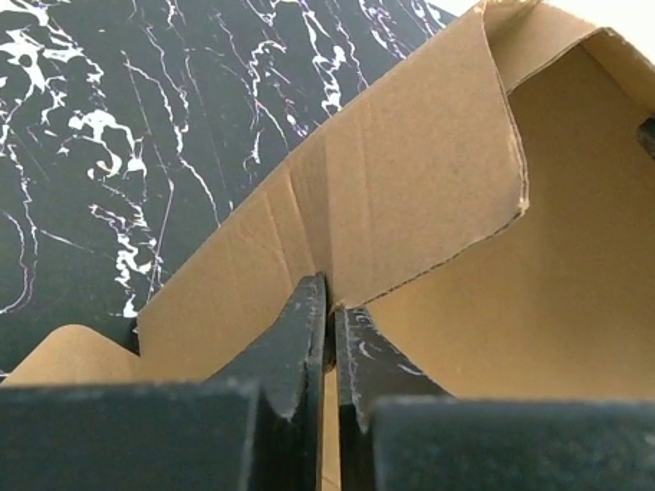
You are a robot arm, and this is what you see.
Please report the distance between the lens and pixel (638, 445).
3.5 cm
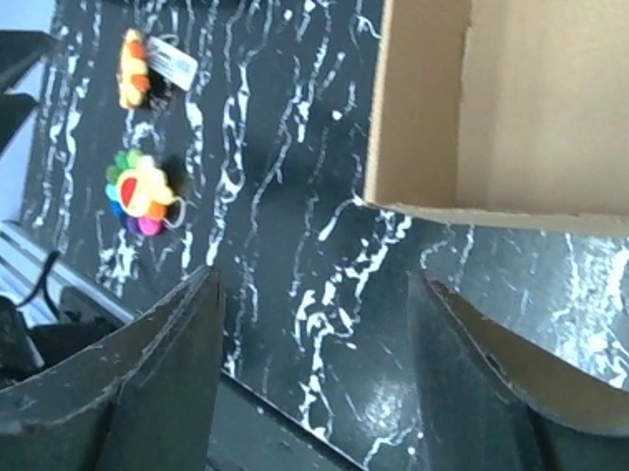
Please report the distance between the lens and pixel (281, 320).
43.4 cm
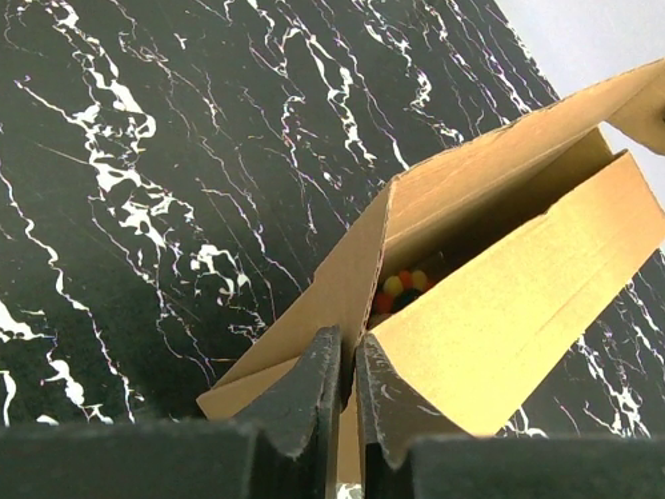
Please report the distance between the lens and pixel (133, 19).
43.2 cm
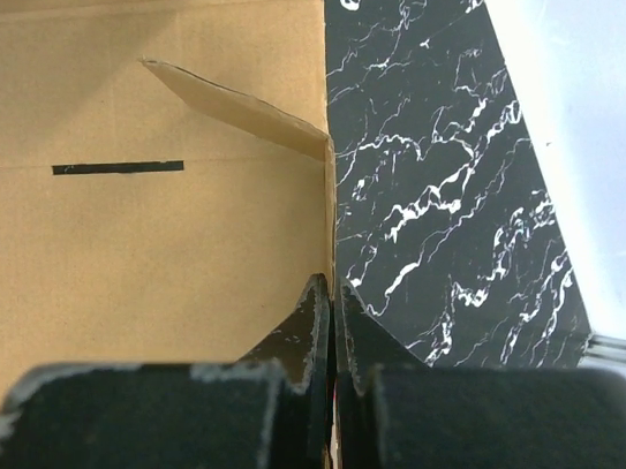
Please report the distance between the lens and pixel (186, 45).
18.5 cm
